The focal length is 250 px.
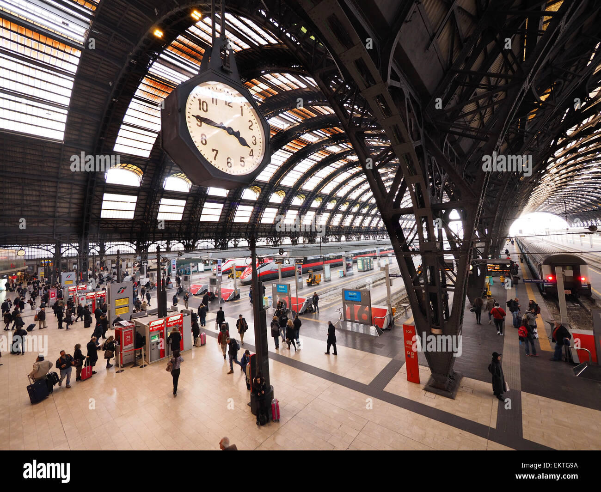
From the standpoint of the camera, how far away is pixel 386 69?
15.5 ft

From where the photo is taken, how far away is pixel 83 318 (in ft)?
52.3

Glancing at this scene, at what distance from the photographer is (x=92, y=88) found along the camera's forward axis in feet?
63.9

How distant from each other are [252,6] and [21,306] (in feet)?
80.9

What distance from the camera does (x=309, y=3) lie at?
11.9 feet

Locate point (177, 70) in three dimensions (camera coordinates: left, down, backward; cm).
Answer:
(955, -1358, -1948)

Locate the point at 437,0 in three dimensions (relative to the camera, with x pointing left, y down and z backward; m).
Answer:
(-2.67, -4.79, -4.90)

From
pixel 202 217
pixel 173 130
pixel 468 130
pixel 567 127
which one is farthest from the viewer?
pixel 202 217

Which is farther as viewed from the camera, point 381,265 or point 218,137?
point 381,265

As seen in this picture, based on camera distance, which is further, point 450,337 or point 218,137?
point 450,337

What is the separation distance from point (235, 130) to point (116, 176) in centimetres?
3056

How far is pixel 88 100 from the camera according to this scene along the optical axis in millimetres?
20250

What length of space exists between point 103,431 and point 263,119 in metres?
8.21

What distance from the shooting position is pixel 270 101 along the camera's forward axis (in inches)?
862

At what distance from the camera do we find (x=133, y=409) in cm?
706

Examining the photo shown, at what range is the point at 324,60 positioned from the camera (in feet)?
18.4

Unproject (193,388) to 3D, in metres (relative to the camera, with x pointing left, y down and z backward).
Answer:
(3.43, 4.59, -8.09)

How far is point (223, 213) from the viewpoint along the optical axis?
36.2 metres

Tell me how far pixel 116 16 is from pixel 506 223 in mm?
51691

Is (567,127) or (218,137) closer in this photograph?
(218,137)

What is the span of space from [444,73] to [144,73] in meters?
20.9
